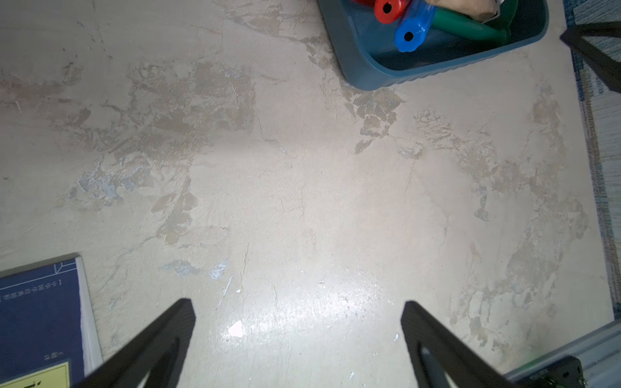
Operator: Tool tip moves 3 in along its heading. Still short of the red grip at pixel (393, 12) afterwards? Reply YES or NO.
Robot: YES.
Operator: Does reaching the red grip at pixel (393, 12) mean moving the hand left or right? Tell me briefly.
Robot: Right, no doubt.
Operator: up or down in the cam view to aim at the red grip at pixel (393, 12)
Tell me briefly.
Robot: Head up to aim at the red grip at pixel (393, 12).
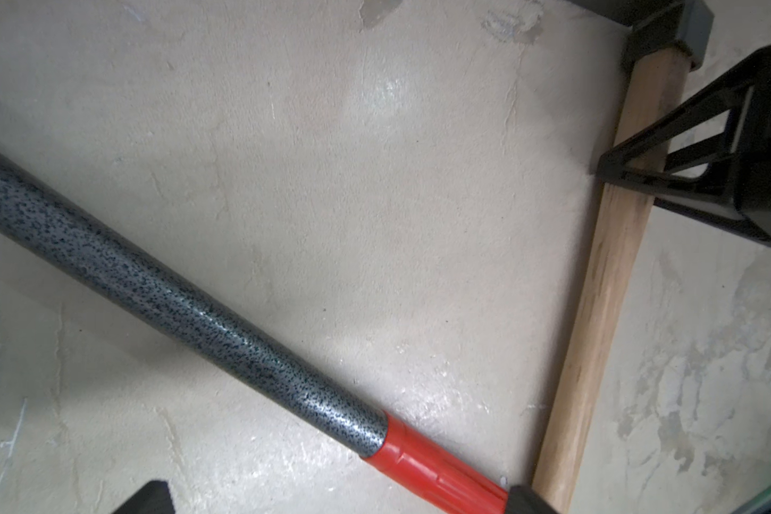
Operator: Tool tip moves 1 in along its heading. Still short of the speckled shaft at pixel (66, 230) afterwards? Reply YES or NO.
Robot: YES.
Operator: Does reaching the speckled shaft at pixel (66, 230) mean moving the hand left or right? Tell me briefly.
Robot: Left, no doubt.
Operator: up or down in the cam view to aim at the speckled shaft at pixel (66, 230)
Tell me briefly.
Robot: Head up to aim at the speckled shaft at pixel (66, 230).
